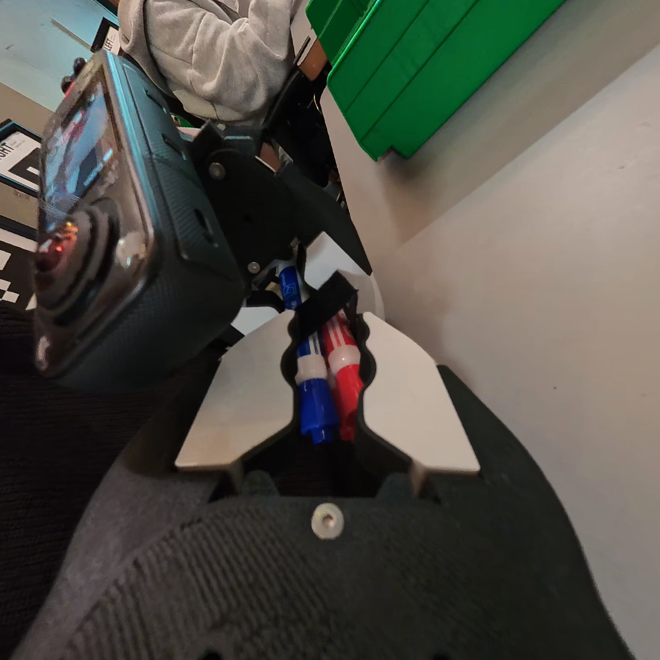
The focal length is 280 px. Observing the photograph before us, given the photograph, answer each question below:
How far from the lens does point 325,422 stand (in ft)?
0.375

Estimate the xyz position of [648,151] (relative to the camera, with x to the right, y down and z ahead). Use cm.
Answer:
(15.3, -8.6, 13.3)

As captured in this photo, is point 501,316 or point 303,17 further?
point 303,17

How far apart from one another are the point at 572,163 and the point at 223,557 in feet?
0.760

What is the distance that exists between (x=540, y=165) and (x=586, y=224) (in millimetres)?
53

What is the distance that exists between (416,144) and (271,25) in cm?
65.8

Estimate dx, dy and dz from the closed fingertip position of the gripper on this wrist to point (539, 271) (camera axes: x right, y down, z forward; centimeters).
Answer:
(11.7, -2.5, 0.8)

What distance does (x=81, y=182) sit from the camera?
2.69 inches

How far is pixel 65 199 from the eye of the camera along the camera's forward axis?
0.230ft

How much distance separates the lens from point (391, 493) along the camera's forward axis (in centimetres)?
5.8

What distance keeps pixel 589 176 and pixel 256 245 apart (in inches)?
7.08

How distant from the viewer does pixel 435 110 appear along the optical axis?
22.9 centimetres

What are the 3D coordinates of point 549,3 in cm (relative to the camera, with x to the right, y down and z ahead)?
(14.6, -21.7, 18.4)

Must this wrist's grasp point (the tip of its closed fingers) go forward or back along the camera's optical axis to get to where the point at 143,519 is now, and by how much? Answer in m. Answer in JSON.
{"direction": "back", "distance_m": 0.092}

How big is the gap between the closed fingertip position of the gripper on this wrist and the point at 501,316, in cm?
10.2

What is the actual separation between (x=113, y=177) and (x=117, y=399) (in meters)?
0.286

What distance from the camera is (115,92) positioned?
0.075 metres

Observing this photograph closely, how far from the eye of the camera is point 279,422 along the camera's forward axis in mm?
73

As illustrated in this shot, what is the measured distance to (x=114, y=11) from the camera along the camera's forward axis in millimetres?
3547

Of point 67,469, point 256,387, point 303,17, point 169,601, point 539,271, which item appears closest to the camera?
point 169,601

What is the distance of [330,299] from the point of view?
13.4 centimetres

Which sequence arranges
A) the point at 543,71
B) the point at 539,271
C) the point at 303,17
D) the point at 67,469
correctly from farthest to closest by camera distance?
the point at 303,17 > the point at 67,469 > the point at 543,71 > the point at 539,271

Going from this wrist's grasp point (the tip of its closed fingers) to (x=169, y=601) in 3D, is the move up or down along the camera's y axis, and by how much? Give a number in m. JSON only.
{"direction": "down", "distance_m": 0.047}

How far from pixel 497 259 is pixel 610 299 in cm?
6.0

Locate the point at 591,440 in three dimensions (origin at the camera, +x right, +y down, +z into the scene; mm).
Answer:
(114, 48, 120)

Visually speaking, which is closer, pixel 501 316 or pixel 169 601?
pixel 169 601

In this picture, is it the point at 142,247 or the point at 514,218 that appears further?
the point at 514,218
